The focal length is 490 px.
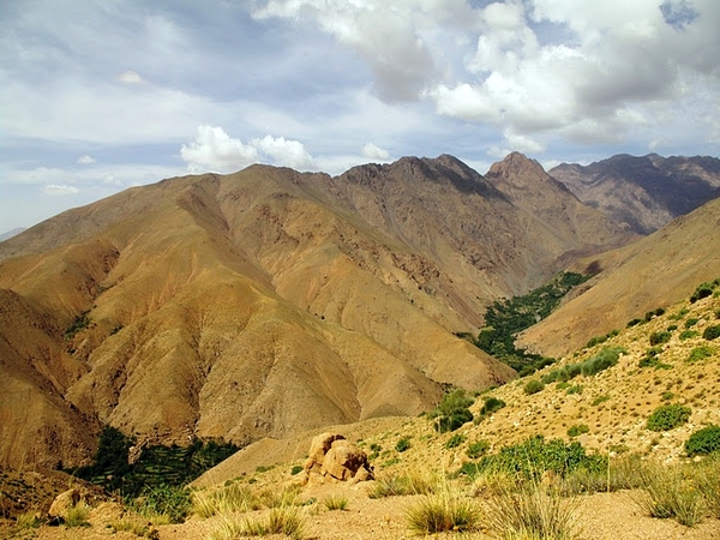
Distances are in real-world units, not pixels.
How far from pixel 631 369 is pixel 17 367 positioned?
3358 inches

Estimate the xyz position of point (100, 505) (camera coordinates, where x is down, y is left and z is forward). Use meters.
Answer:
(4.76, 5.25, 9.91)

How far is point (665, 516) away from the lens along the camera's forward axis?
7293 millimetres

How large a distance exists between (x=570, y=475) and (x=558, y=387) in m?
11.2

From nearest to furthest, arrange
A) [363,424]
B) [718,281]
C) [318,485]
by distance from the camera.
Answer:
[318,485], [718,281], [363,424]

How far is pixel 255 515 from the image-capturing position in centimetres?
838

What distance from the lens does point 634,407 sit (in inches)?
639

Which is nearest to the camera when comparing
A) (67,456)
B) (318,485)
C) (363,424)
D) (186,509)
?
(186,509)

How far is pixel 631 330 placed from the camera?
26.8 metres

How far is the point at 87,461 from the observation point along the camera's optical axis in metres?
67.4

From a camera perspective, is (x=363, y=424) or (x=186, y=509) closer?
(x=186, y=509)

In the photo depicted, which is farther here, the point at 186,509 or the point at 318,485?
the point at 318,485

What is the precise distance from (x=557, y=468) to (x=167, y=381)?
7696cm

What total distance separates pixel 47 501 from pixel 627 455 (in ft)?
67.0

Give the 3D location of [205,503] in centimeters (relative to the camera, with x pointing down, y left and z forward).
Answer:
(486, 321, 1021)

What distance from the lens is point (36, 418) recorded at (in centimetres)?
6712

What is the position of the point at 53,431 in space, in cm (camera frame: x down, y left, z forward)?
(2216, 4210, 6738)

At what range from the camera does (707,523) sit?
695 centimetres

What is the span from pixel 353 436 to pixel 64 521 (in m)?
28.6

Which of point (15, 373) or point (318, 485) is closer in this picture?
point (318, 485)

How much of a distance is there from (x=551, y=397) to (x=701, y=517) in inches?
541

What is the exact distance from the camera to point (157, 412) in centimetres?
7519

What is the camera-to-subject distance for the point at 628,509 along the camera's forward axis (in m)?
8.01
